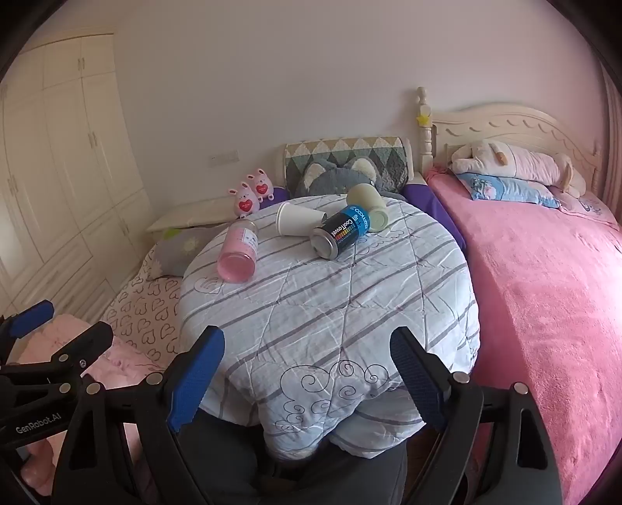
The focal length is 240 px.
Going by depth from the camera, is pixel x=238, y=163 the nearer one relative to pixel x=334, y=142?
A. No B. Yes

A

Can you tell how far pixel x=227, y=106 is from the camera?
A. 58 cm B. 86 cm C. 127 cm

C

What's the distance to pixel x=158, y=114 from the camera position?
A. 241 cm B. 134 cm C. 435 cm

B

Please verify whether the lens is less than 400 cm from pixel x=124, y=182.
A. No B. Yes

B

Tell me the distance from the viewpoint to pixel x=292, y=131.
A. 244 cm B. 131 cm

B

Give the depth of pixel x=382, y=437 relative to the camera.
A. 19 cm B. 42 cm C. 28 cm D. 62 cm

C

